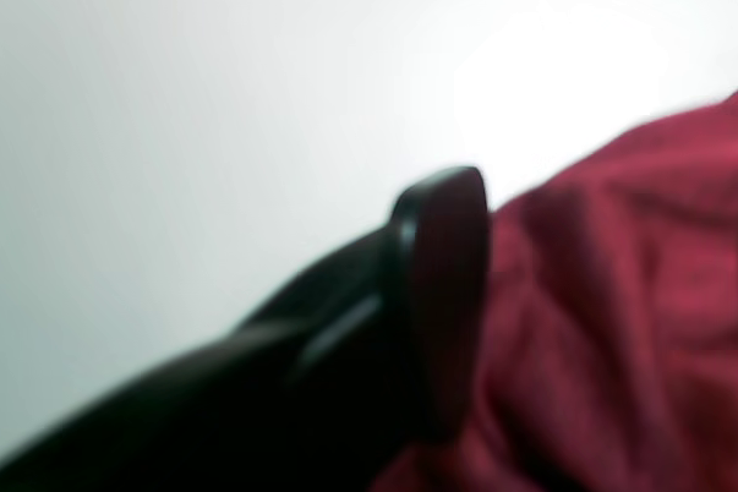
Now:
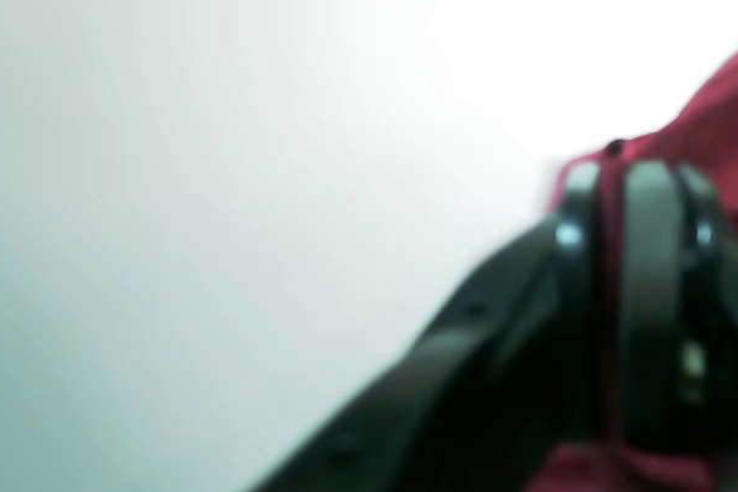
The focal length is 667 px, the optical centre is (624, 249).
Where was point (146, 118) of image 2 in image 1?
[3, 235]
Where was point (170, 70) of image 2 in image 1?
[65, 176]
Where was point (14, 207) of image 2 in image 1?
out of view
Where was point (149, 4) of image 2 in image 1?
[64, 67]
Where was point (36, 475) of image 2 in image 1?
out of view
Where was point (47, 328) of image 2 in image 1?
out of view
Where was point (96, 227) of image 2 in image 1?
out of view
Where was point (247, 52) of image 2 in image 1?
[192, 191]
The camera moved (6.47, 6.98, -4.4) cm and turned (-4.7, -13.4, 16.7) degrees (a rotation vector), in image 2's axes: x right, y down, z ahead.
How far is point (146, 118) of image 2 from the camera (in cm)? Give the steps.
In image 1: (3, 235)
Lens distortion: too large to triangulate
Depth by eye: about 24.5 cm
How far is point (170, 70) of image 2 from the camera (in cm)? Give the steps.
In image 1: (65, 176)
Lens distortion: small
Corrected for the turn = (65, 176) rotated by (4.7, 13.4, -16.7) degrees = (283, 256)
Disparity in y = 256 - 70 = 186 px
Pixels from centre = 256 - 249 = 7 px
Depth = (focal length * move down - pixels from centre * move ahead) / disparity = (667 * 6.98 - 7 * (-4.4)) / 186 = (4655.66 - (-30.8)) / 186 = 4686.46 / 186 = 25.2 cm
